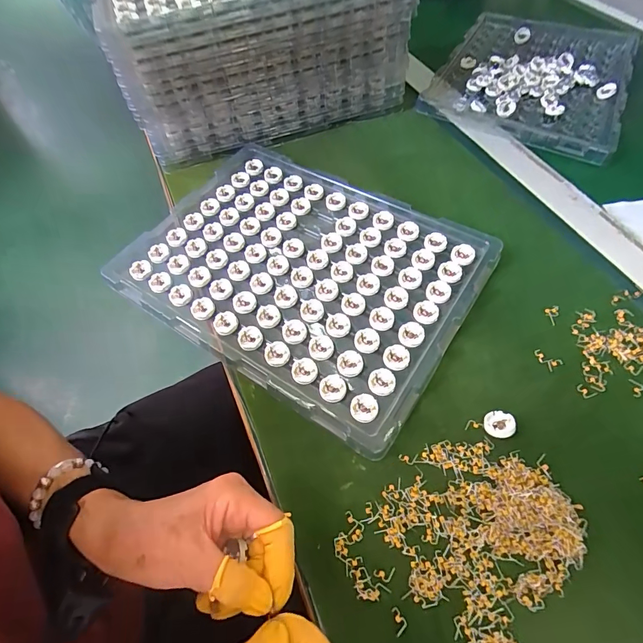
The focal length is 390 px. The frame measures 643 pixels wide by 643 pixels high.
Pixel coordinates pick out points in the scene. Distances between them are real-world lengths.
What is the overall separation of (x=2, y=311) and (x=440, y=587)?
1.654 m

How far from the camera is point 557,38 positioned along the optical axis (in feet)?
2.137

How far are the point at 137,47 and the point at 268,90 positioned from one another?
0.148m

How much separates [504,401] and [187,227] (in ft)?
1.251

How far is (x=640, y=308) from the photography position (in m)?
0.365

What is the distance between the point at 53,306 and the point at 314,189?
1389 millimetres

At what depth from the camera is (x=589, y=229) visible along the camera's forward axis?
0.420 meters

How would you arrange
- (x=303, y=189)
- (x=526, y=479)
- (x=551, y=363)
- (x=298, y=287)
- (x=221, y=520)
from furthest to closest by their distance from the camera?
(x=303, y=189)
(x=298, y=287)
(x=551, y=363)
(x=526, y=479)
(x=221, y=520)

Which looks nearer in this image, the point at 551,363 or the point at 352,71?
the point at 551,363

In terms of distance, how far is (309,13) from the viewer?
424 mm

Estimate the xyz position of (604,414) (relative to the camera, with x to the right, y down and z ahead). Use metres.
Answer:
(0.232, 0.077, 0.316)

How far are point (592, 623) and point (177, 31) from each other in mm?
612

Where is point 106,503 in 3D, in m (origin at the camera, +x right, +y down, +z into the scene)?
(-0.145, 0.123, 0.261)

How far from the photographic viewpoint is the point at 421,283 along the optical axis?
15.22 inches

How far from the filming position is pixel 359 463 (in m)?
0.311

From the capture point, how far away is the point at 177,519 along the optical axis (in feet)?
0.772

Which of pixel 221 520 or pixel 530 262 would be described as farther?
pixel 530 262

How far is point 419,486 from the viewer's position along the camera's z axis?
0.979 ft

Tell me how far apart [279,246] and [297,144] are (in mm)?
202

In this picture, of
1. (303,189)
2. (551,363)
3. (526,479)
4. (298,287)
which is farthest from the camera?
(303,189)

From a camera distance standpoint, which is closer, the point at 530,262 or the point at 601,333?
the point at 601,333

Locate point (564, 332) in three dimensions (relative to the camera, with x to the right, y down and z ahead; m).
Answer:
(0.225, 0.010, 0.357)

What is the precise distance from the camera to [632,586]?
0.259 m
